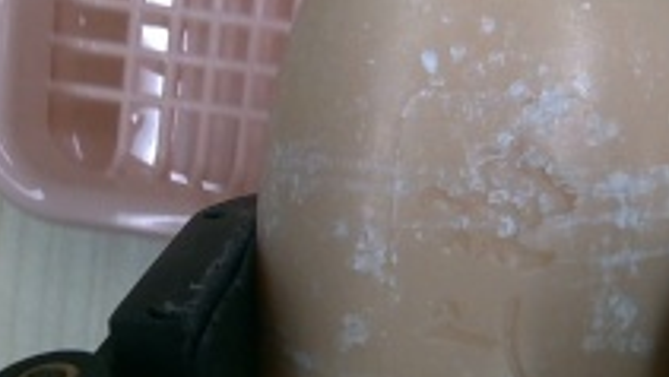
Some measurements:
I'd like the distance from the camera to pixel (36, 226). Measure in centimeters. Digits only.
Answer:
17.7
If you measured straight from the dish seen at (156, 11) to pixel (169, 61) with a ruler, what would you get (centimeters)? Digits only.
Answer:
1.2
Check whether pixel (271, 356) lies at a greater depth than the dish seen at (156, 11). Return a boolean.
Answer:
false
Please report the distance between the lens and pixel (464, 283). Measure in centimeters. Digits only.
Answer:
7.2
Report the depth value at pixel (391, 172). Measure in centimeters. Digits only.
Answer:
7.2
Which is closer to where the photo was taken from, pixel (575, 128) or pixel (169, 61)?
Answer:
pixel (575, 128)
